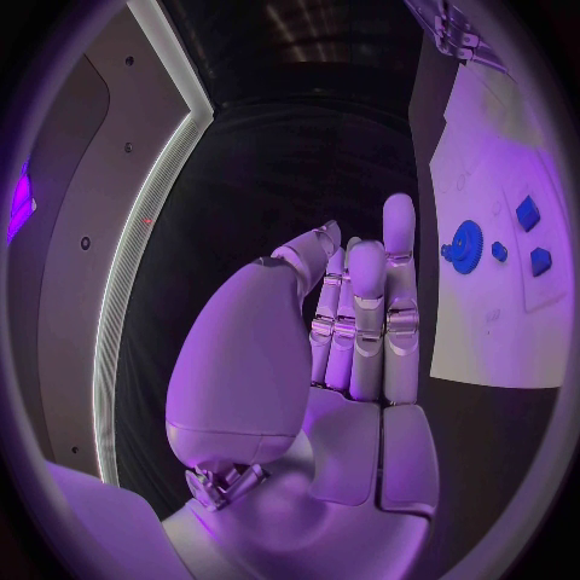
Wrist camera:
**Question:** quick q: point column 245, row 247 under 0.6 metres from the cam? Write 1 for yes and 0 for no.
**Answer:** 0

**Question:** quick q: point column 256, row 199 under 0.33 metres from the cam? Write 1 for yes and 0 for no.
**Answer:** 0

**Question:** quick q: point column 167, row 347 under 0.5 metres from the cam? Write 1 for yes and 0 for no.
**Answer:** 0

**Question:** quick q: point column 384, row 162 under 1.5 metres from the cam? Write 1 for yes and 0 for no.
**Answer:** 1

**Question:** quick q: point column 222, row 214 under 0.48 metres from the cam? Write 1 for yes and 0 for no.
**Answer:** 0

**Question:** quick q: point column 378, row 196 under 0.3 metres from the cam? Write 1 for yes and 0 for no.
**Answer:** 0

